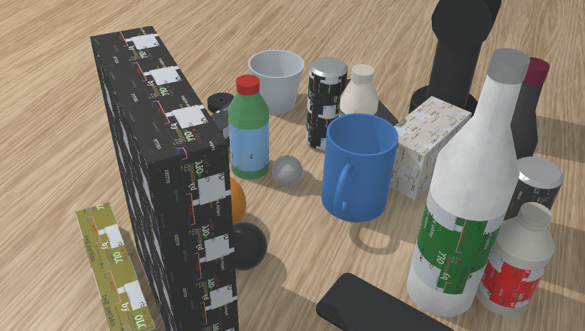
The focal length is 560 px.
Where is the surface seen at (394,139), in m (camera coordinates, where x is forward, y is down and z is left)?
(0.700, -0.032, -0.127)

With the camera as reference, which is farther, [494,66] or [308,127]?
[308,127]

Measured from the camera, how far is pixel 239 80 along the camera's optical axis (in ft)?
2.362

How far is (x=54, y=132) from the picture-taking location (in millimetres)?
864

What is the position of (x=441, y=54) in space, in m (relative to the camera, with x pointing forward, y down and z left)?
(0.827, -0.163, -0.218)

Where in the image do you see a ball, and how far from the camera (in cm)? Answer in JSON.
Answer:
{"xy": [287, 170], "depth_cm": 75.4}

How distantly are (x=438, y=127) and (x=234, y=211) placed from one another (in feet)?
0.991

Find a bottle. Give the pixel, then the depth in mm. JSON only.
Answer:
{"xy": [469, 195], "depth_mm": 511}

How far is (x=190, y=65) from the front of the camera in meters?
1.030

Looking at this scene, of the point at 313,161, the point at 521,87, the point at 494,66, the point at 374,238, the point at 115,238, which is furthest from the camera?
the point at 313,161

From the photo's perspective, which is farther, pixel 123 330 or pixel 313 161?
pixel 313 161

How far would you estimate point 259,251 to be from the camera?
2.091ft

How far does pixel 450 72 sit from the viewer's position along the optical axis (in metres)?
0.831

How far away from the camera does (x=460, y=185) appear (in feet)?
1.674

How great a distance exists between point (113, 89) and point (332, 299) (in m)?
0.336

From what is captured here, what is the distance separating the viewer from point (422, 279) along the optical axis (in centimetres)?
60.8

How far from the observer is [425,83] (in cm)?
100.2

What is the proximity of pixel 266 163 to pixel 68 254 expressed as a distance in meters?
0.281

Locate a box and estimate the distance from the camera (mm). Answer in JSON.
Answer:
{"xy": [423, 143], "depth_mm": 735}

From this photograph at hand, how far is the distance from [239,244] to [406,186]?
25.9cm
